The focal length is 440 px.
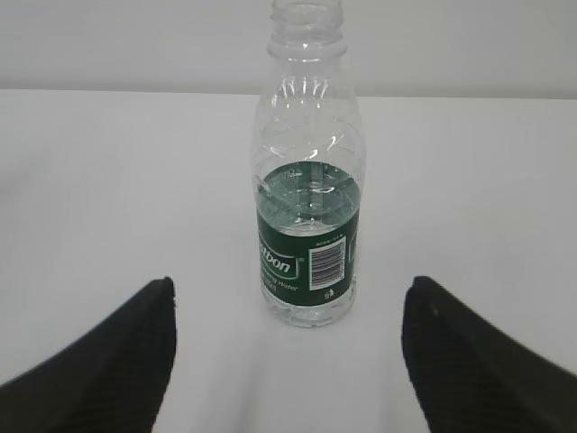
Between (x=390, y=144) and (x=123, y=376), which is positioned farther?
(x=390, y=144)

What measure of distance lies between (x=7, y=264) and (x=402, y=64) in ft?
1.415

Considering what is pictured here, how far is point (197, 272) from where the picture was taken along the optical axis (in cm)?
29.2

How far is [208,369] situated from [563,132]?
1.257 ft

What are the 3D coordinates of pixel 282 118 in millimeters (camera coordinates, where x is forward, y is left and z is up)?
(192, 4, 35)

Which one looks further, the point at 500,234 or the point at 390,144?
the point at 390,144

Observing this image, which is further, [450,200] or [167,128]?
[167,128]

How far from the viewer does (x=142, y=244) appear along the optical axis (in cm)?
31.8

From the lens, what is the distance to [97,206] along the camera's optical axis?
14.03 inches

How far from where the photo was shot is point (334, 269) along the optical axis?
0.728ft

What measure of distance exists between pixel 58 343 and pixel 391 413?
0.186 meters

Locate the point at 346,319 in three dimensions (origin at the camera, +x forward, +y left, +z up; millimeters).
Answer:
(257, -32, -70)

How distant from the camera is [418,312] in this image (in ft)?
0.349

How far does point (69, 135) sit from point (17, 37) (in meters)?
0.183

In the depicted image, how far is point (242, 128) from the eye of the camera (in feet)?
1.484

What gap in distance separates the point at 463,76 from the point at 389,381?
39.8cm

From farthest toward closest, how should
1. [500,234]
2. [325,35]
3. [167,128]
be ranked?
[167,128] → [500,234] → [325,35]

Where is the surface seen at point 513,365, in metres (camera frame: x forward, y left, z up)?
(0.076, -0.038, -0.028)

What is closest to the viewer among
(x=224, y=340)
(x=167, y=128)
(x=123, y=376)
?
(x=123, y=376)

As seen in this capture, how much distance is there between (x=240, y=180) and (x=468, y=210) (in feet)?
0.601

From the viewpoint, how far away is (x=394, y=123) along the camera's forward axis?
452mm

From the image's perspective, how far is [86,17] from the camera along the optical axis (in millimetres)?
512

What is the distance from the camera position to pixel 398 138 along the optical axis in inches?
16.76
